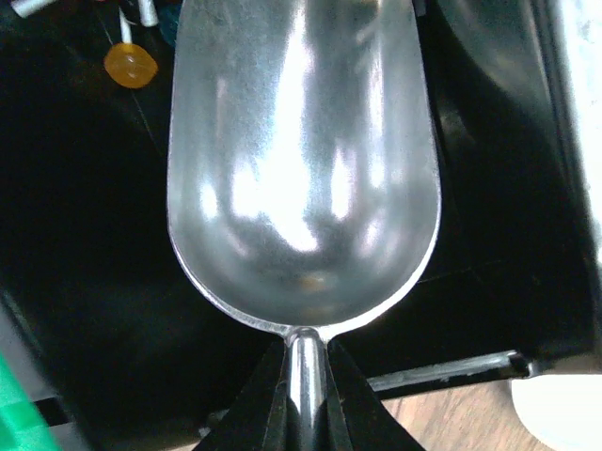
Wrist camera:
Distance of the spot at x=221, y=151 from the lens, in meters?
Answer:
The estimated depth of the spot at x=221, y=151 from the camera is 0.110 meters.
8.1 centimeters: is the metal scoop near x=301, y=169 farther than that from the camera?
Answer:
yes
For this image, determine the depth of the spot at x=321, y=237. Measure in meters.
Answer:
The camera sees the spot at x=321, y=237 at a depth of 0.112 meters.
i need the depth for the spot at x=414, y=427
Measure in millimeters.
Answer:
Looking through the camera, the spot at x=414, y=427 is about 177 millimeters away.
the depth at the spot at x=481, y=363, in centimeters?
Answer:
In camera coordinates, the spot at x=481, y=363 has a depth of 10.5 centimeters.
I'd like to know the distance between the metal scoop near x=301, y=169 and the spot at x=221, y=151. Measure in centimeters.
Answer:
The vector from the metal scoop near x=301, y=169 to the spot at x=221, y=151 has a length of 2.5 centimeters.
